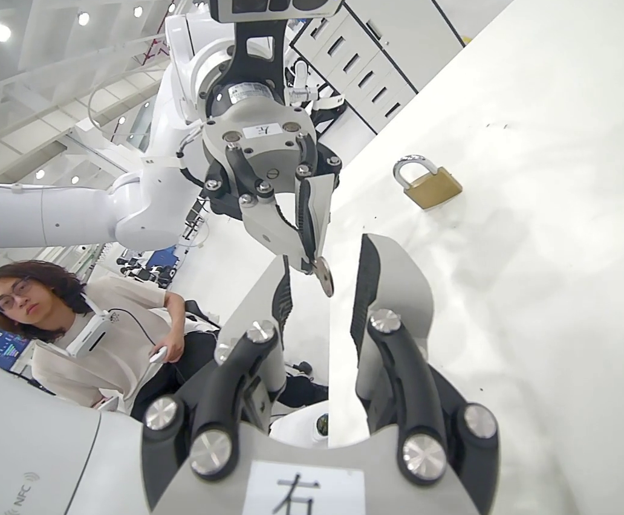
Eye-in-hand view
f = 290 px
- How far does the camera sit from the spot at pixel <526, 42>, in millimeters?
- 307 millimetres
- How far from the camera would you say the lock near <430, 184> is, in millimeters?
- 281 millimetres
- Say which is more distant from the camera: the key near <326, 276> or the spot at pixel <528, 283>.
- the spot at pixel <528, 283>
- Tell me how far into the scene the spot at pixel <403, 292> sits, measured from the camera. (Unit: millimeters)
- 87 millimetres
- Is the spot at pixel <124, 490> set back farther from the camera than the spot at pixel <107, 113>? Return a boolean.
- false
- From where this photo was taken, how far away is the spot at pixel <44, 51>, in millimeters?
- 3343 millimetres
